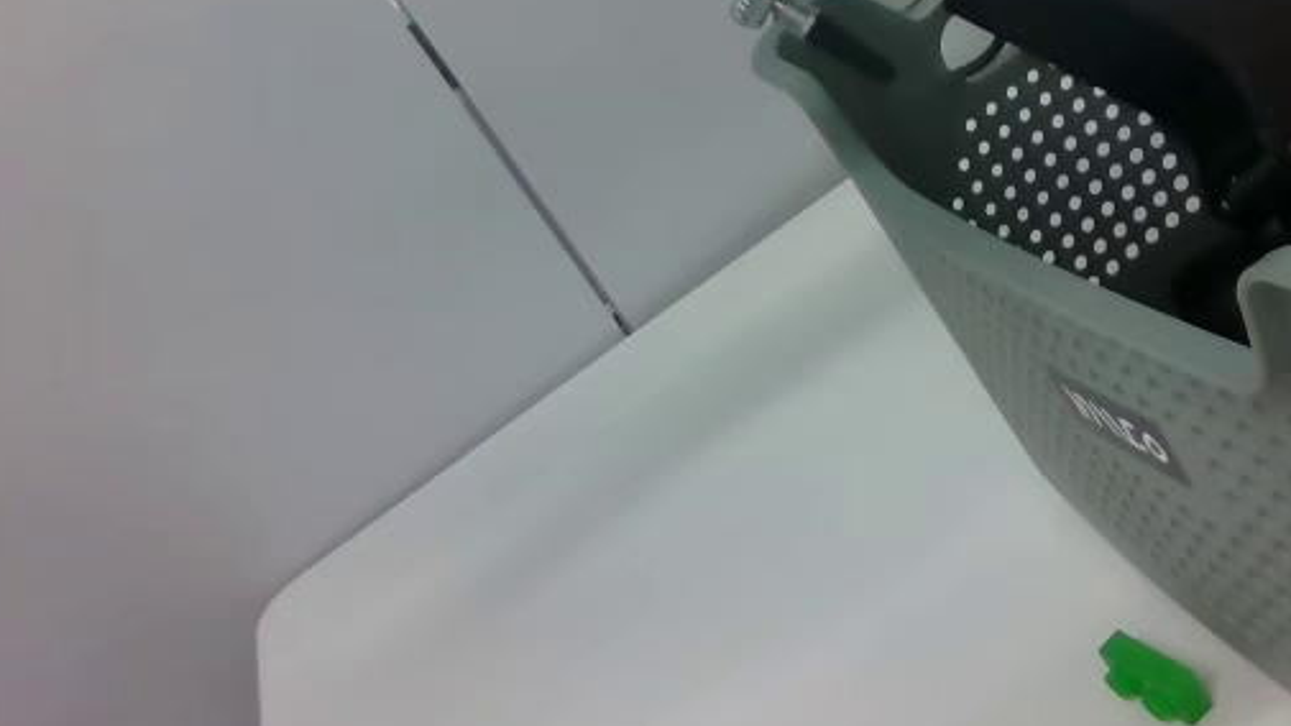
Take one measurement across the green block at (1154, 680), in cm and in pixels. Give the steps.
Real size ≈ 3.5 cm
Edges: (1100, 649), (1208, 712)
Size in the image = √((1208 − 1100)² + (712 − 649)²) = 125 px
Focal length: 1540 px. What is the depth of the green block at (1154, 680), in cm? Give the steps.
Depth = focal length × real size ÷ size in the image = 1540 × 3.5 ÷ 125 = 43.1 cm
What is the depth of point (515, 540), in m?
0.733
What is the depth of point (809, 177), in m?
0.873
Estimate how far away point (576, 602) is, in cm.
66.1
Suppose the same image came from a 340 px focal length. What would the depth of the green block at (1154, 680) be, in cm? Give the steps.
Depth = focal length × real size ÷ size in the image = 340 × 3.5 ÷ 125 = 9.5 cm
